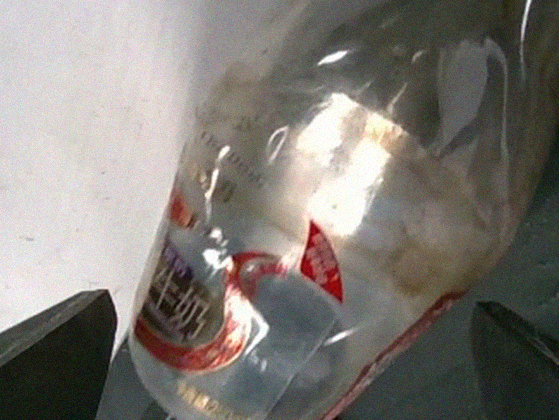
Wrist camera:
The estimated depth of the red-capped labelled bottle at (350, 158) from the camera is 4.2 in.
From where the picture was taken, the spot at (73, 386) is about 5.1 in away.
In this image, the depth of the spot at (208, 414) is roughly 5.6 in.
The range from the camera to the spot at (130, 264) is 8.6 in.
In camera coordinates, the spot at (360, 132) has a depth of 4.1 in.
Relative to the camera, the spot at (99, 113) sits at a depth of 6.5 in.
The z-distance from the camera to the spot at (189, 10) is 5.3 in.
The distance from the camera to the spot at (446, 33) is 3.7 in.
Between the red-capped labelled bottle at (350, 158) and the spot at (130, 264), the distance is 5.0 in.
